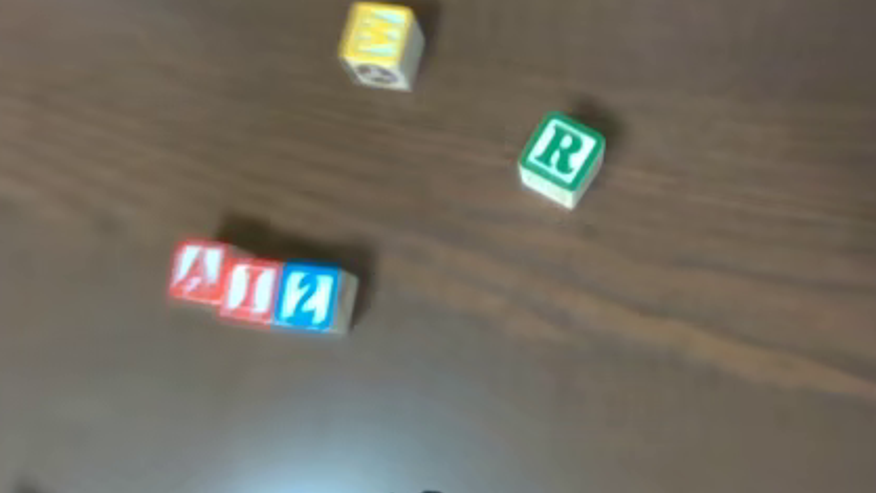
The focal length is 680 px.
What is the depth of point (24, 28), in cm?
42.8
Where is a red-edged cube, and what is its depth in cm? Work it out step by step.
Position in the image: (252, 275)
Edge pixels: (245, 321), (255, 259)
Size in pixels = sqrt((255 - 245)^2 + (321 - 259)^2) = 63 px
Physical size: about 3.1 cm
Distance = focal length * physical size / size in pixels = 680 * 3.1 / 63 = 33.5 cm
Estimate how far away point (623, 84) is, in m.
0.33
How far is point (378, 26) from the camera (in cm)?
33.4
